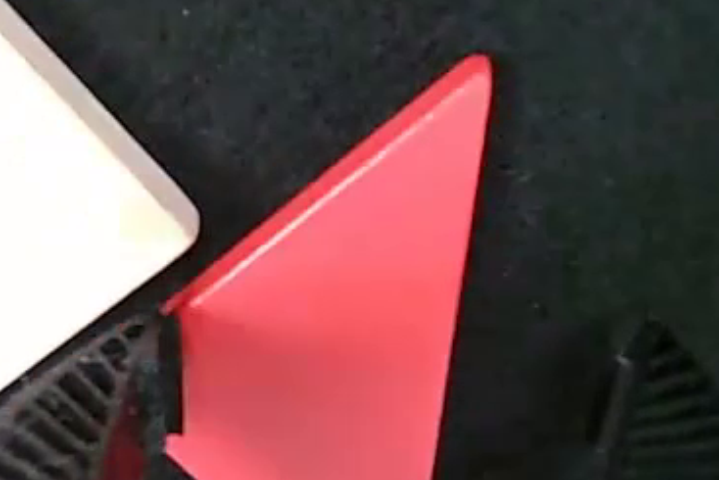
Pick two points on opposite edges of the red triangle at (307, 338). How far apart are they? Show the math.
Actual size ≈ 4.0 cm
Opposite edges: (179, 319), (448, 359)
Apparent size = √((448 - 179)² + (359 - 319)²) = 272 px
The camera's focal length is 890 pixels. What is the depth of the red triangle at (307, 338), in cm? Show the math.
Depth = focal length × actual size / apparent size = 890 × 4.0 / 272 = 13.1 cm
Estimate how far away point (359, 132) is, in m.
0.116
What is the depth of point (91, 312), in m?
0.126
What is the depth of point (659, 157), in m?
0.117
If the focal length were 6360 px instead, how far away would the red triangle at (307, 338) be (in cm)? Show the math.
Depth = focal length × actual size / apparent size = 6360 × 4.0 / 272 = 93.5 cm
